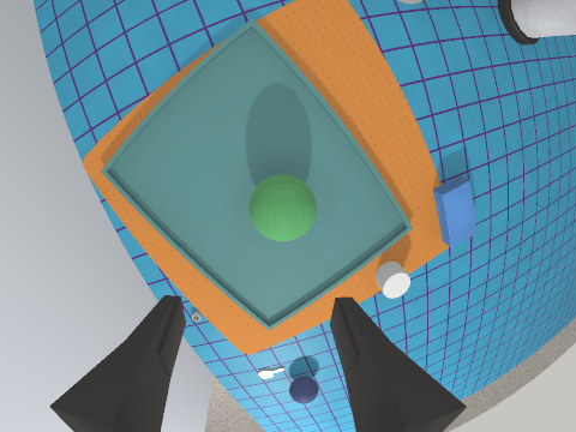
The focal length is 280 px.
<question>How much farther than the ball at column 282, row 208 is the spot at pixel column 544, row 257 from the camera?</question>
<answer>around 0.16m</answer>
<question>Tell me if the cap at column 393, row 280 is farther away than the tray at column 239, row 145.</question>
<answer>yes</answer>
<question>Give the range difference of the key at column 269, row 372 relative to the box at column 455, row 210.</question>
<answer>around 0.10m</answer>
